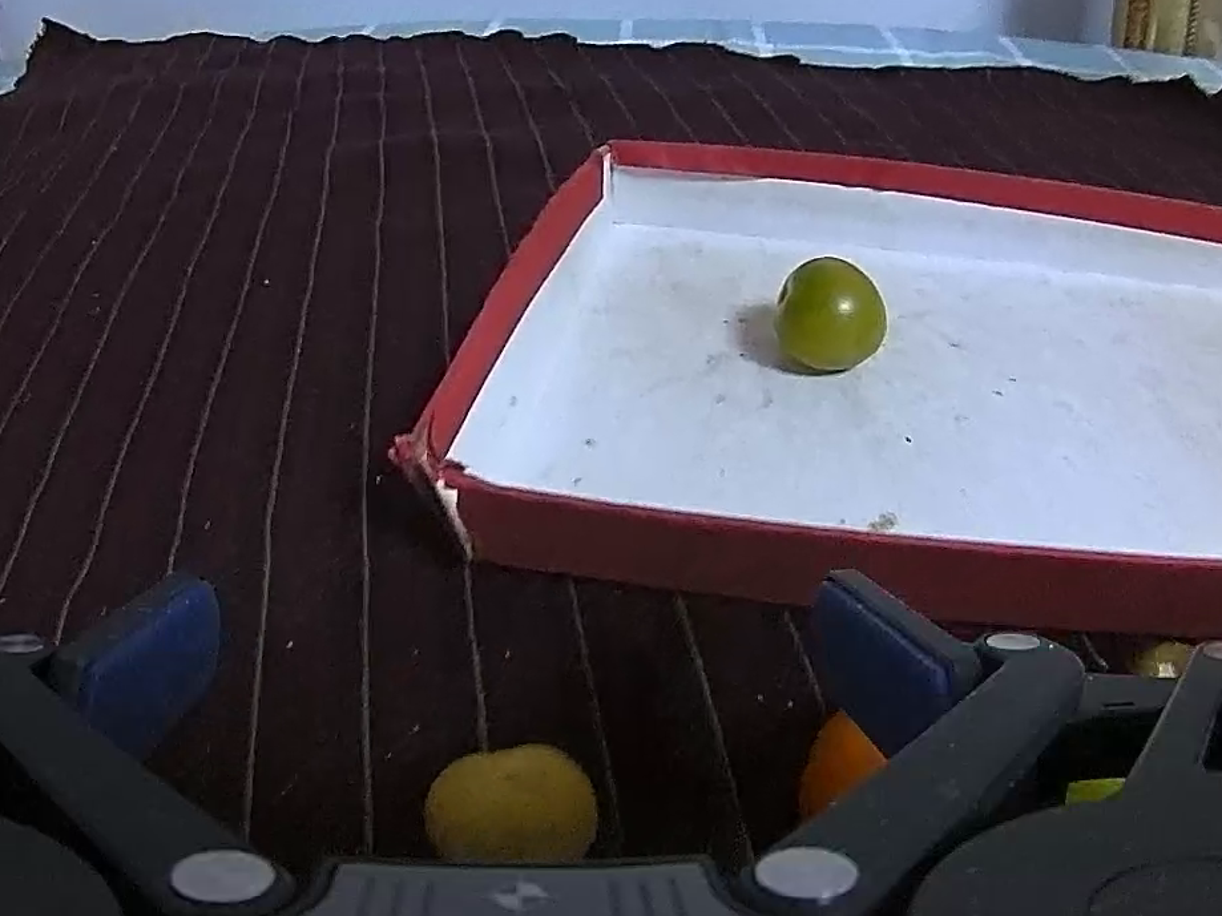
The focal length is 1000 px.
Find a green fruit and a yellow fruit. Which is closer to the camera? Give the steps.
Green fruit: at (830, 313), depth ~ 28.5 cm
Yellow fruit: at (513, 802), depth ~ 16.2 cm
Compare the depths: 16.2 < 28.5
Closer to the camera: yellow fruit
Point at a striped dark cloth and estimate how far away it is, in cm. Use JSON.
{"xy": [59, 326], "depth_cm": 34.8}
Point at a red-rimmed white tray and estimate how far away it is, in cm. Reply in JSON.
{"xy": [993, 582], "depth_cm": 19.8}
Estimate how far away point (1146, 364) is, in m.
0.29
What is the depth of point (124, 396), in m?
0.31
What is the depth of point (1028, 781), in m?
0.07
